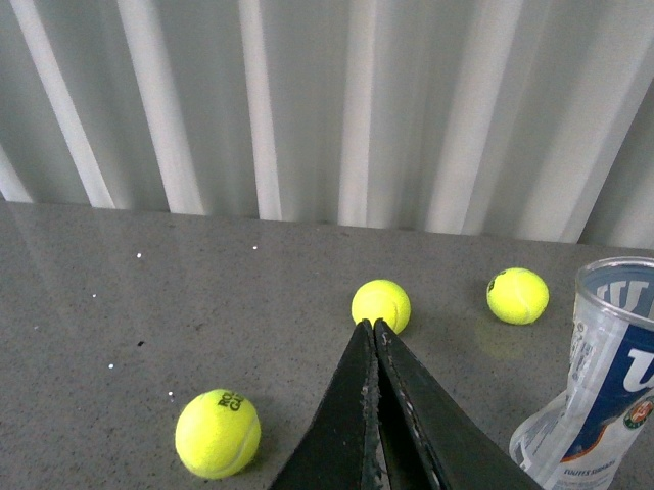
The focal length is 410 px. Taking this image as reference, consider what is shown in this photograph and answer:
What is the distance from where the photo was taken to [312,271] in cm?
57.9

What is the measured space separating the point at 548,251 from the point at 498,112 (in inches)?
9.68

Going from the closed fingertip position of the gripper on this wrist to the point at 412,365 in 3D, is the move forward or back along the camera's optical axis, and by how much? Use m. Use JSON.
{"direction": "back", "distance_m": 0.020}

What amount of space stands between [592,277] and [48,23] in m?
0.66

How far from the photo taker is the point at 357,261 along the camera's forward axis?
1.970 ft

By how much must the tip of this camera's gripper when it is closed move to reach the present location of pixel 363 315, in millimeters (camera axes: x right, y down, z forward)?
(32, 50, 348)

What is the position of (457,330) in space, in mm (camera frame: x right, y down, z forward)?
(158, 95, 490)

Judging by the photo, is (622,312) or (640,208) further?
(640,208)

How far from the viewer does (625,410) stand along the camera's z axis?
0.840 feet

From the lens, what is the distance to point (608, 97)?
0.53m

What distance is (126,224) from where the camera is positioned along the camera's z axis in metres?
0.67

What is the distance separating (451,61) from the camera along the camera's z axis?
1.742 feet

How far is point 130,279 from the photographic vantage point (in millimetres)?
547

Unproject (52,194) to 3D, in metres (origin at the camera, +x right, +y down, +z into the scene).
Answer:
(-0.492, -0.102, 0.726)

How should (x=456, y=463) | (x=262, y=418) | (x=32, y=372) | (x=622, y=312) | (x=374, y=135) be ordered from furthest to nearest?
(x=374, y=135) > (x=32, y=372) > (x=262, y=418) > (x=622, y=312) > (x=456, y=463)

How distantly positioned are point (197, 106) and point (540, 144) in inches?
19.76

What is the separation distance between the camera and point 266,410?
0.39m

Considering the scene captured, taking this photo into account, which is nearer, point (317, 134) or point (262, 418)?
point (262, 418)

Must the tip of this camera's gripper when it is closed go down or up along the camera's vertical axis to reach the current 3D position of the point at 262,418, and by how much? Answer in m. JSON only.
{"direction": "down", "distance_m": 0.136}

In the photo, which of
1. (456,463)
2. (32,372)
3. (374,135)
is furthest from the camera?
(374,135)

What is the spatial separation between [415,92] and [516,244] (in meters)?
0.30

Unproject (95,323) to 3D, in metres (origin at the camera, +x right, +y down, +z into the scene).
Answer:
(-0.272, 0.085, 0.478)

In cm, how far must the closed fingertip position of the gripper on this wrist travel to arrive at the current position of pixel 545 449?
26.7

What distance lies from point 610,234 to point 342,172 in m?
0.45

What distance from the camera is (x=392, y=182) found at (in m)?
0.63

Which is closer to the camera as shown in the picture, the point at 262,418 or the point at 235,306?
the point at 262,418

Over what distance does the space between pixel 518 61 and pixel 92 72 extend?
58.2cm
